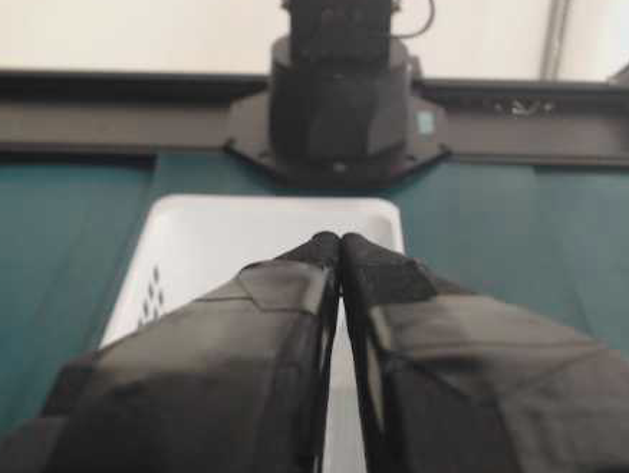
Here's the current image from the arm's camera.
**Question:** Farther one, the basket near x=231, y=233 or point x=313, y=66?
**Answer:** point x=313, y=66

